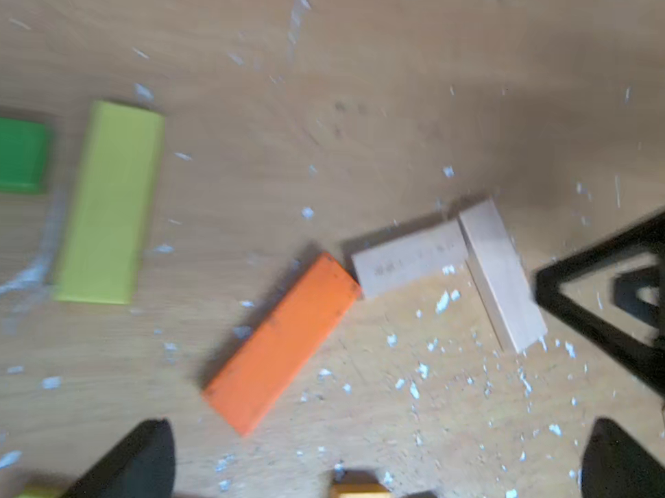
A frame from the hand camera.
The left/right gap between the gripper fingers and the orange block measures 4.4 cm to the left.
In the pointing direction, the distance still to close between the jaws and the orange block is 11.5 cm.
